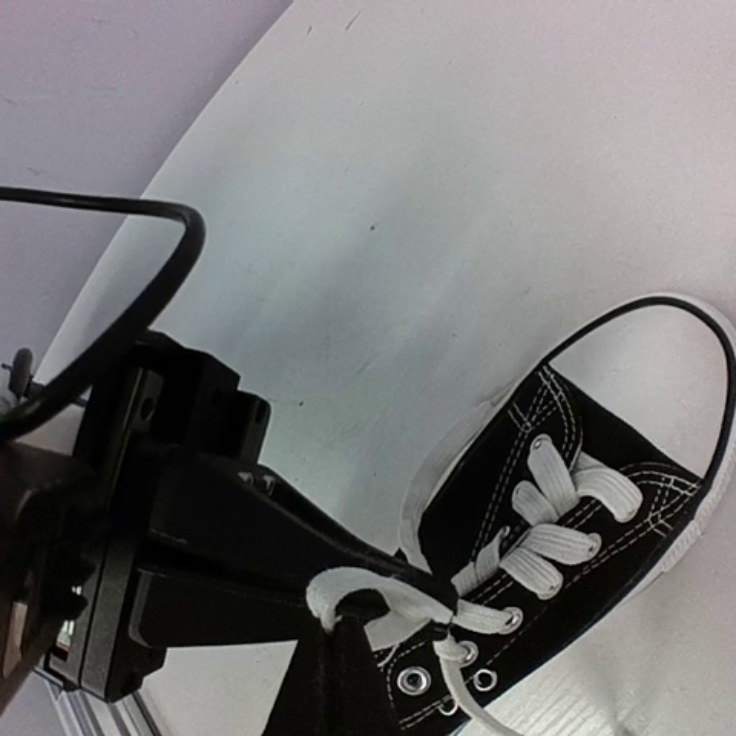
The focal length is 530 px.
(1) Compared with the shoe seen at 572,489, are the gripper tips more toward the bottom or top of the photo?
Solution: The gripper tips are nearer the bottom of the photo than the shoe seen at 572,489.
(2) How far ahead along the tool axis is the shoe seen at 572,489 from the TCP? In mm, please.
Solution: It's 54 mm.
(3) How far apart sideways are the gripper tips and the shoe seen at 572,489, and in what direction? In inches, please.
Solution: Best guess: 3 in right.
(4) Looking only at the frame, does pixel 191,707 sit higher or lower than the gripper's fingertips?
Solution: In the frame, pixel 191,707 appears lower than the gripper's fingertips.
